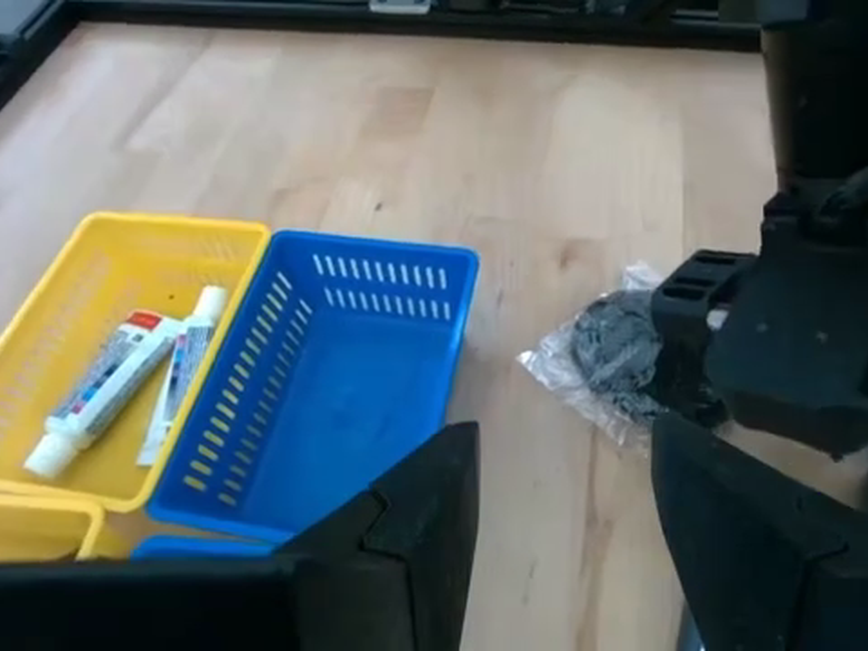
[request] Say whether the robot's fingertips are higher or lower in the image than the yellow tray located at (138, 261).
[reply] The robot's fingertips are lower in the image.
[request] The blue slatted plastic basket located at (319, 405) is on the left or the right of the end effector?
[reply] Going by the photo, left.
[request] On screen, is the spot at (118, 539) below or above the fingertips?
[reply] In the picture, the spot at (118, 539) is below the fingertips.
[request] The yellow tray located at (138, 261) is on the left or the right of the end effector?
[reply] Going by the photo, left.
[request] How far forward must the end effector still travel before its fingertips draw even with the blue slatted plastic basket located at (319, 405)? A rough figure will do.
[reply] 18 centimeters more.
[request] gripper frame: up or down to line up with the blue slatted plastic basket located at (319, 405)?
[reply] In gripper coordinates, pointing straight at the blue slatted plastic basket located at (319, 405) requires the gripper to move down.
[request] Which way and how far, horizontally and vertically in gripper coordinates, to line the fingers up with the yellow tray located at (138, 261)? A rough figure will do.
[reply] In the tool frame, pointing the fingers straight at the yellow tray located at (138, 261) calls for a shift of 23 centimeters left and 2 centimeters down.
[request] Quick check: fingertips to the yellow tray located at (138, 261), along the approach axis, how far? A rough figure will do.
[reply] The yellow tray located at (138, 261) is 23 centimeters ahead.
